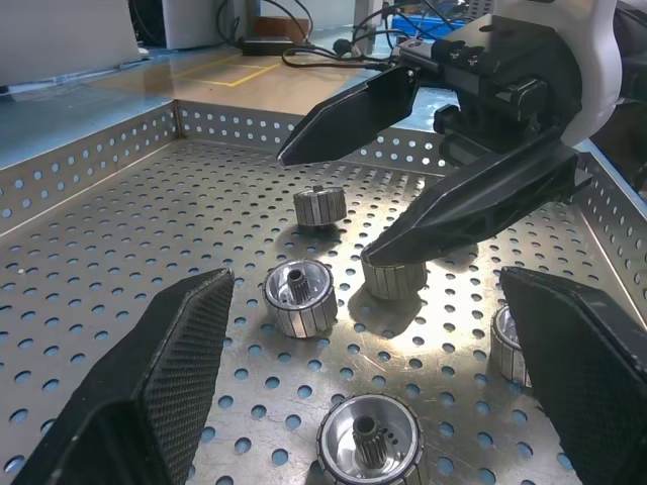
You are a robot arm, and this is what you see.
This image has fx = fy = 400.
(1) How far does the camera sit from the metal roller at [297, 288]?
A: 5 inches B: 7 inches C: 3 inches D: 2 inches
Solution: B
